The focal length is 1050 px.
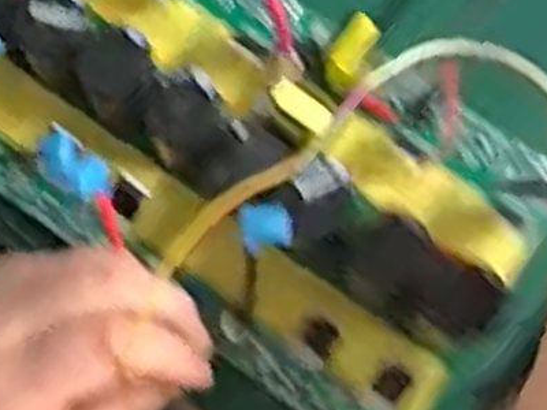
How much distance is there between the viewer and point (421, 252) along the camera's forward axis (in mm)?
373

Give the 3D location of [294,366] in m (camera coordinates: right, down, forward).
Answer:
(0.008, 0.062, 0.411)

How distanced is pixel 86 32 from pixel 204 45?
0.193 ft

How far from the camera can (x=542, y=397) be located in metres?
0.29

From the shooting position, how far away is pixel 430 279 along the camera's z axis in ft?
1.24

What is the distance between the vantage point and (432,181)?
416mm

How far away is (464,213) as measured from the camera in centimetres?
42.3

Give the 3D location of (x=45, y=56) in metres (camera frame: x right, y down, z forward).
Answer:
(-0.089, -0.058, 0.399)

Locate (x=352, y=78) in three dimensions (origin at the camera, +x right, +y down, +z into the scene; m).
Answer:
(0.030, -0.049, 0.405)

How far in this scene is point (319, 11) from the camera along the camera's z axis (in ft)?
1.45

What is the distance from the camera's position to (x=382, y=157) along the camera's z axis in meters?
0.42

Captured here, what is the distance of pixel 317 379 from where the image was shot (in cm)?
41.1

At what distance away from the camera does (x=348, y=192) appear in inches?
14.96
